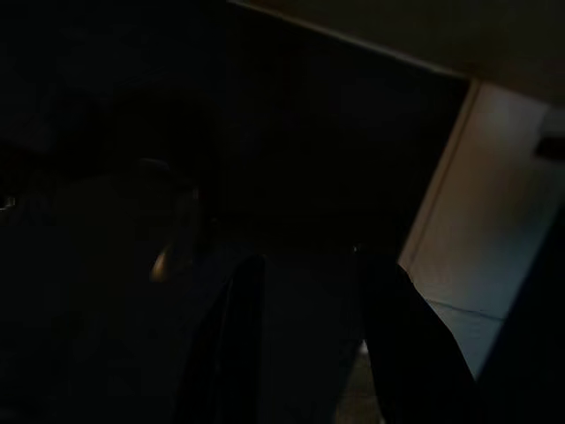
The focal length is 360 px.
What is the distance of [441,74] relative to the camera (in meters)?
0.559

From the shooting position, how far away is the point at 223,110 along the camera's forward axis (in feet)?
1.747

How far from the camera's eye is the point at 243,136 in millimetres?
539

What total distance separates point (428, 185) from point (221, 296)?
583 millimetres

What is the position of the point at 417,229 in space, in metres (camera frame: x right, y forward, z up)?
(0.233, 0.615, -0.039)

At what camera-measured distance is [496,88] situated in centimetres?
60.9

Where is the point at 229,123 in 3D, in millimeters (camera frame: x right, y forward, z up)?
(-78, 534, 124)

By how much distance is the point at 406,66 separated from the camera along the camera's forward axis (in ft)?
1.814

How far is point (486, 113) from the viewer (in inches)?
24.08

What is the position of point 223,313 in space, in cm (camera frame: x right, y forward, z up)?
(-1.3, 7.9, -2.4)

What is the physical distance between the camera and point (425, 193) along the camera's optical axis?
605 mm

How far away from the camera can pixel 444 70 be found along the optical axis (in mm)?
552

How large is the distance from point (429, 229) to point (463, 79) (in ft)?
0.845

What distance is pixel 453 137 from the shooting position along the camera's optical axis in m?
0.605
